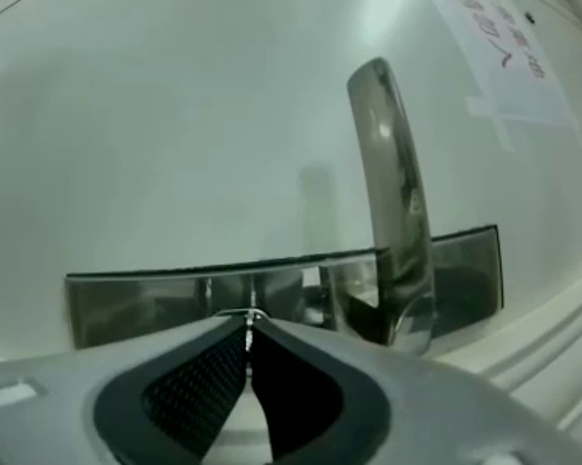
(1) Depth check: which is nearer the camera, the surface at (196, 383) or the surface at (253, 309)?
Solution: surface at (196, 383)
(2) the lever handle at (388, 189) or the steel lock plate at (139, 306) nearer to camera
Solution: lever handle
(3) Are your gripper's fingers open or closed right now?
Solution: Your gripper is closed, with the fingertips meeting.
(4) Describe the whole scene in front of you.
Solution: You are facing a pale, smooth door with a shiny metal handle mounted on a long reflective metal plate. A white paper sign with reddish writing is stuck to the door near the upper right corner. Your grey and black gripper is visible at the bottom of the view.
(5) How much distance separates the camera from the surface at (352, 51)? Report lengths in cm. Leave out the unit.
Solution: 16.6
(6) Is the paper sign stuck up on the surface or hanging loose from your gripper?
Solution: The paper sign is stuck up on the pale surface.
